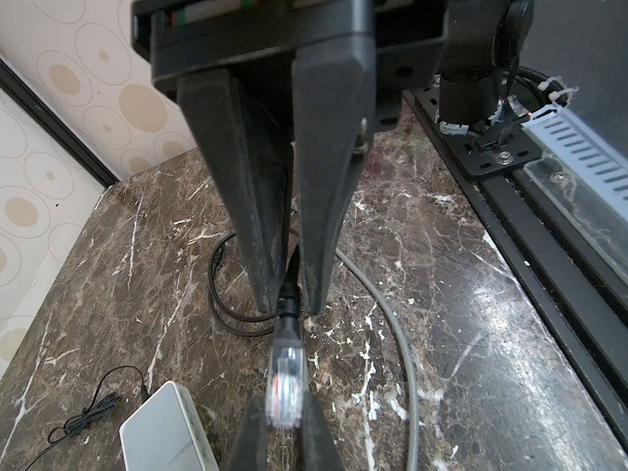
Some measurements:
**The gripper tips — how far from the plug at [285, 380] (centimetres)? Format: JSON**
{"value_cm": 1.4}

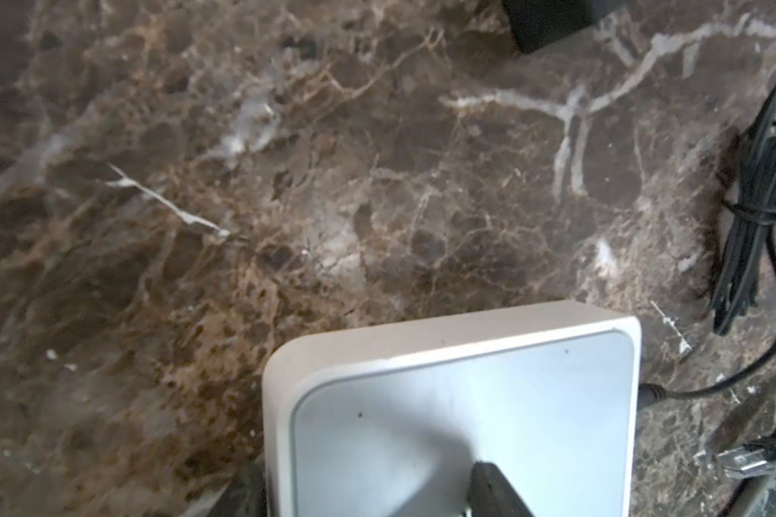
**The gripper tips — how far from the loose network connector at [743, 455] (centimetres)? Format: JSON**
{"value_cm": 17.8}

